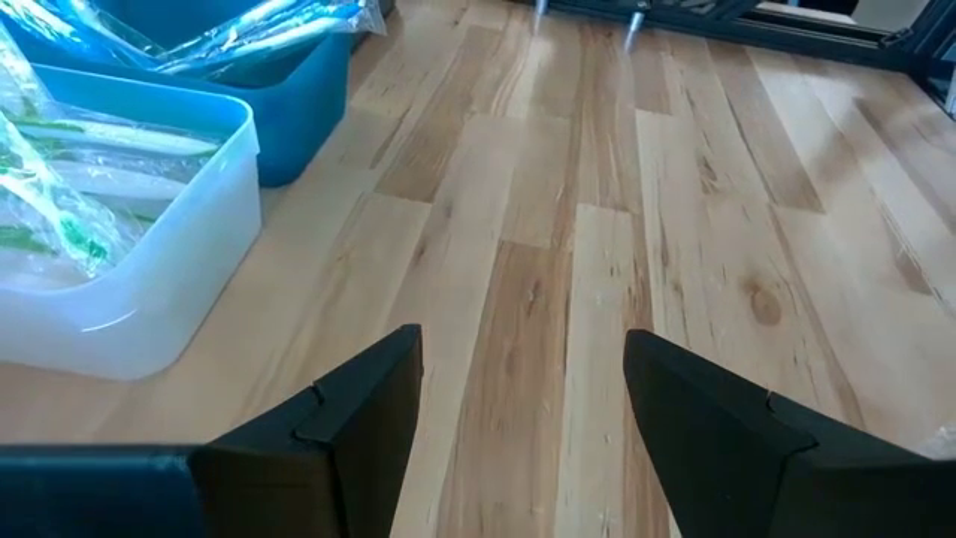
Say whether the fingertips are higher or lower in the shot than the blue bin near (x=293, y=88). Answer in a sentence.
In the shot, the fingertips appear lower than the blue bin near (x=293, y=88).
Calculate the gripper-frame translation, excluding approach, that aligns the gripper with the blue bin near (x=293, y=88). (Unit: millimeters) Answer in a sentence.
The gripper is lined up with the blue bin once it moves 111 millimeters to the left and 61 millimeters up.
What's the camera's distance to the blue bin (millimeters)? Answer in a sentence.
In camera coordinates, the blue bin has a depth of 256 millimeters.
